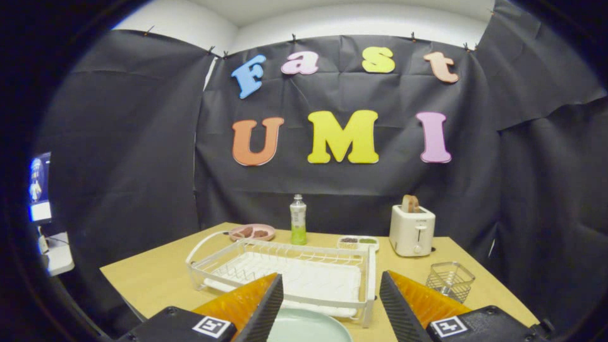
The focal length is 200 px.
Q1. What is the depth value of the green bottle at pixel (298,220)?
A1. 29.0 inches

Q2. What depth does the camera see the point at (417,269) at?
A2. 17.0 inches

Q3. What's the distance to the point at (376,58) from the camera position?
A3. 38.8 inches

